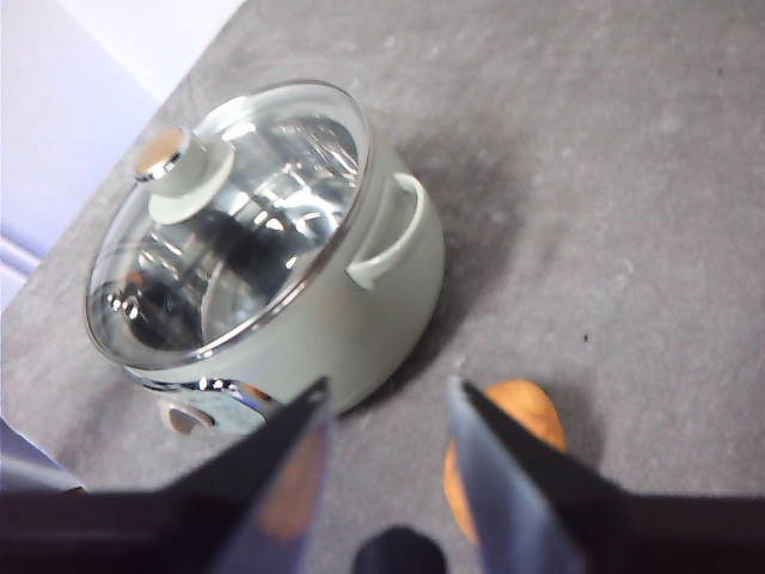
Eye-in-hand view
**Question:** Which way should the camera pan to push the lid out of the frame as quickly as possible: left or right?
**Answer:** Right.

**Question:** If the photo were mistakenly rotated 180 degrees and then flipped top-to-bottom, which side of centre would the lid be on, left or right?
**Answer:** Right.

